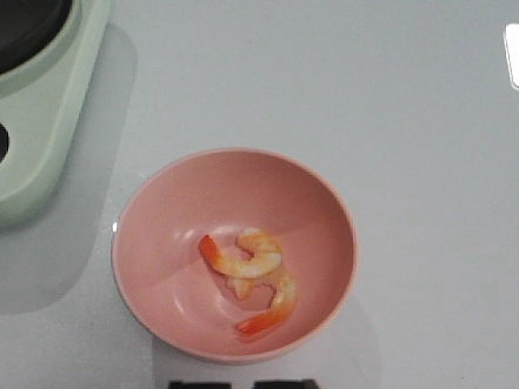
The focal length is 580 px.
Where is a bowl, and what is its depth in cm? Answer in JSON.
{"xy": [218, 193], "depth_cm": 36.1}
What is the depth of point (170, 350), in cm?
35.0
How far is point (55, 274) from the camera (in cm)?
37.6
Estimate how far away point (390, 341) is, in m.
0.351
